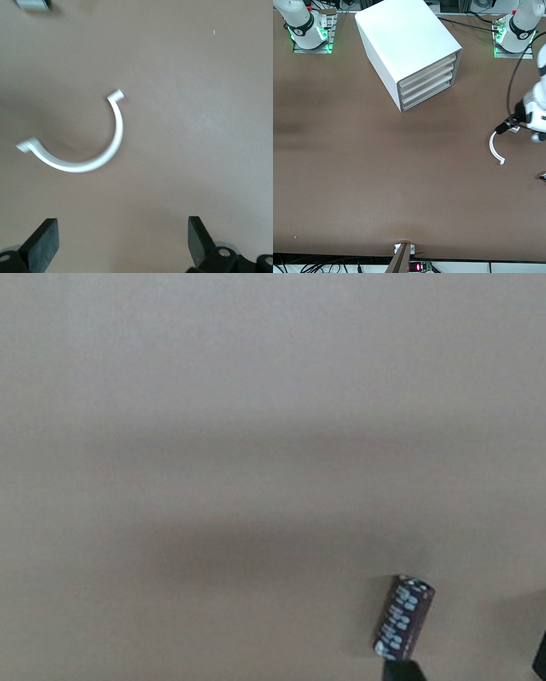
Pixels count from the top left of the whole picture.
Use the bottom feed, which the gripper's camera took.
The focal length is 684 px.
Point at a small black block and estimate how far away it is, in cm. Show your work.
Position in the image: (405, 616)
Endpoints: (379, 611), (422, 626)
Span in the image = √((422 - 379)² + (626 - 611)²) = 46 px
Physical span ≈ 3.5 cm
Depth = focal length · physical span / span in the image = 684 · 3.5 / 46 = 52.0 cm
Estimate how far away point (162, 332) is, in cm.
51.0
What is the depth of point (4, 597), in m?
0.538
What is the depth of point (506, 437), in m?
0.522
